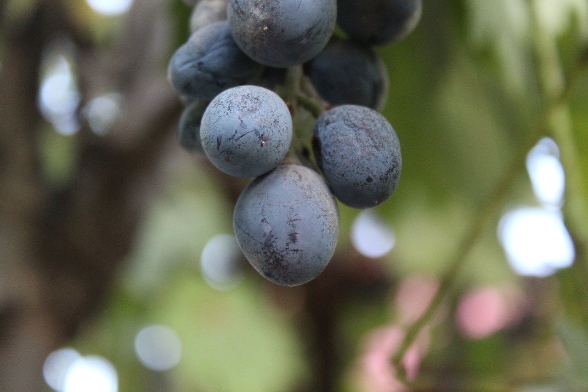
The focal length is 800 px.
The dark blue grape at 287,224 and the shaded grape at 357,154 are 0.018 m apart.
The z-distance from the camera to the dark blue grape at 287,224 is 0.136 m.
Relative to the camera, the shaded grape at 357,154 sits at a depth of 0.142 m.
